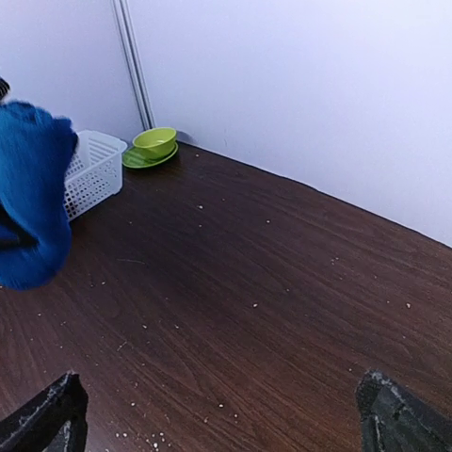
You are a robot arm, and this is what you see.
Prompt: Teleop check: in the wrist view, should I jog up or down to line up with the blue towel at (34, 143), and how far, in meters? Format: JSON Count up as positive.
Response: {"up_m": 0.064}

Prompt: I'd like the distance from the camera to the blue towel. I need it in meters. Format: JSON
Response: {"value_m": 0.169}

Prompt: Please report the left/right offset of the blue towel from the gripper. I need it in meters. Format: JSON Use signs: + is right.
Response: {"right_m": -0.114}

